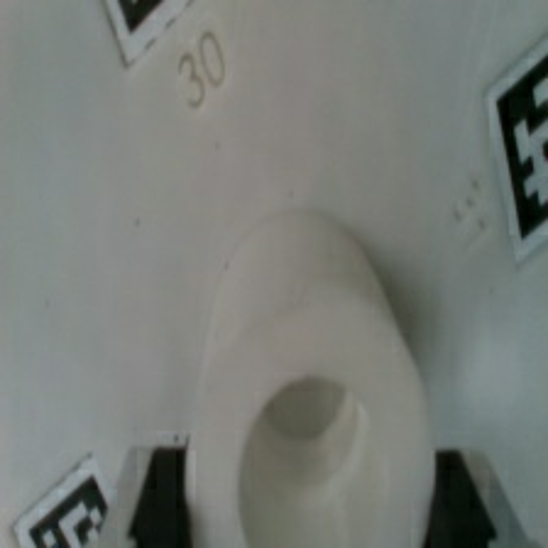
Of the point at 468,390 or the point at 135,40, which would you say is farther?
the point at 468,390

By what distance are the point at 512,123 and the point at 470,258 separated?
0.021 meters

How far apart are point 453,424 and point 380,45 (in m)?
0.063

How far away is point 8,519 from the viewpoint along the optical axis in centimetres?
11.0

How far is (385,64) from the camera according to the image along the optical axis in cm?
9.1

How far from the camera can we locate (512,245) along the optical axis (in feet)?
0.331

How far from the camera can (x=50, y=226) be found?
0.095 m

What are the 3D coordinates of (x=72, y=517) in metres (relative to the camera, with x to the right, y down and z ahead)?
(-0.059, 0.040, 0.110)

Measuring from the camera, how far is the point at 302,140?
0.094m

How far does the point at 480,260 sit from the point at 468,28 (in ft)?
0.110

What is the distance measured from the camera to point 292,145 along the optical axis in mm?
94

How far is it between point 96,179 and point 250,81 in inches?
1.55

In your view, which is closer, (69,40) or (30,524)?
(69,40)

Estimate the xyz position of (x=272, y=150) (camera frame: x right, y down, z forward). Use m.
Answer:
(-0.001, -0.016, 0.094)

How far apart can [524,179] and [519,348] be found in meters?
0.027

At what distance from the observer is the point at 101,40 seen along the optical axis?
87 millimetres

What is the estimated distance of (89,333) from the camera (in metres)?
0.101

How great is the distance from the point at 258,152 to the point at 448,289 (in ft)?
0.178

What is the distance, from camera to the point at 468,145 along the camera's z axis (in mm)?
95

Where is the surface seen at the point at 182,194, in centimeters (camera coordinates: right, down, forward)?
(-2.4, -1.0, 9.5)
